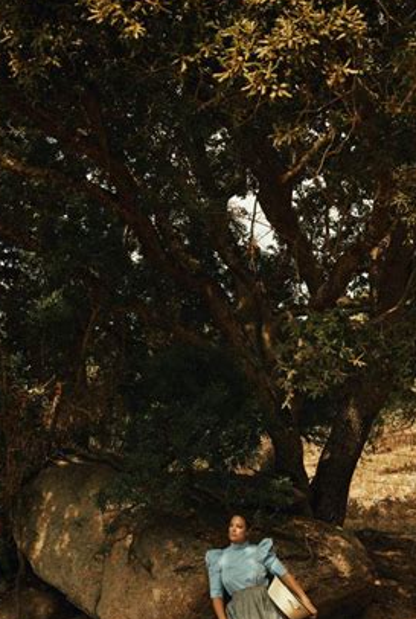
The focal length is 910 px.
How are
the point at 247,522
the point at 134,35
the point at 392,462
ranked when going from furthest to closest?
1. the point at 392,462
2. the point at 247,522
3. the point at 134,35

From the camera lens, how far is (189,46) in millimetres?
6756

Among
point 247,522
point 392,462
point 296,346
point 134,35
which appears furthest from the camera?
point 392,462

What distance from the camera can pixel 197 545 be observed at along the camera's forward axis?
872 centimetres

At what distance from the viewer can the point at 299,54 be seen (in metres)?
6.19

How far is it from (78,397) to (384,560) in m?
4.35

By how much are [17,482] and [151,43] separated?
16.8ft

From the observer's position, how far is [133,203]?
8.72 m

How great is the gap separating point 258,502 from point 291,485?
0.37 metres

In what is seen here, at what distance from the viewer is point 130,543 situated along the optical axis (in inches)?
352

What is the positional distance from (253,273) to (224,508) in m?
2.86

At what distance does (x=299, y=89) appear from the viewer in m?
6.56

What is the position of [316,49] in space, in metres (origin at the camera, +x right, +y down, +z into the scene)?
(0.76, -1.83, 6.37)

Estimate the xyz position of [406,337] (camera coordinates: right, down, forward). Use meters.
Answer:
(1.72, 0.24, 7.88)

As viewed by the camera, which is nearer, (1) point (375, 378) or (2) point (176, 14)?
(2) point (176, 14)

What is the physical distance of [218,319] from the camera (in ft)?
30.3

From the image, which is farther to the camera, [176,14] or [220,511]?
[220,511]

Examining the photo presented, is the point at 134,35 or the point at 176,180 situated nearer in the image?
the point at 134,35

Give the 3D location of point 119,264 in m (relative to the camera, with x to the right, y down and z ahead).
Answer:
(-0.90, -0.46, 9.39)

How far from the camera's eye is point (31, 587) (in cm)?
1018

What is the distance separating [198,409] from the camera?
28.2 ft

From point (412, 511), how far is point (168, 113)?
451 inches

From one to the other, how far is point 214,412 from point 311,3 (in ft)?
13.0
